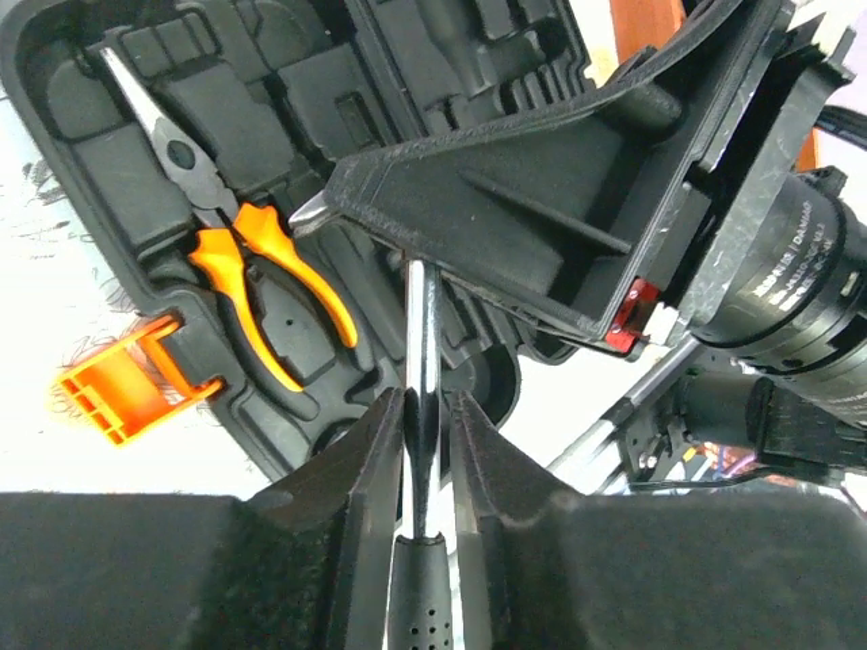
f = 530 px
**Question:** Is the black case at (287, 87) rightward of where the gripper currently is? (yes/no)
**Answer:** No

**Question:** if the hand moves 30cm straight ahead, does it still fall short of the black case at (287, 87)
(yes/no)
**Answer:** No

